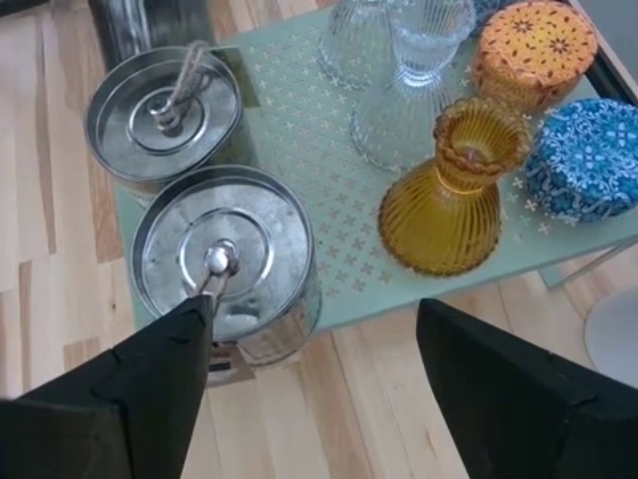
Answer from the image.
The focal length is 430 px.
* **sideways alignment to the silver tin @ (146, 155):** 7 centimeters to the left
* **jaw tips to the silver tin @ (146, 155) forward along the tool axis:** 9 centimeters
